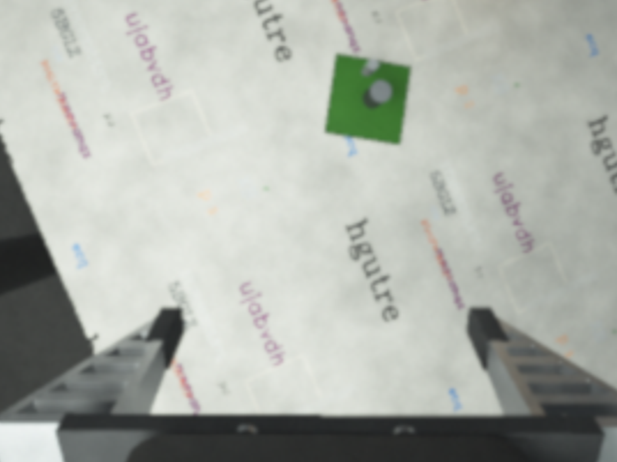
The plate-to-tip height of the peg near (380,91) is 3.6 centimetres.
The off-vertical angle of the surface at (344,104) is 89°.
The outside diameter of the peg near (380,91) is 2.1 centimetres.
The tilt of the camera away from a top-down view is 7°.
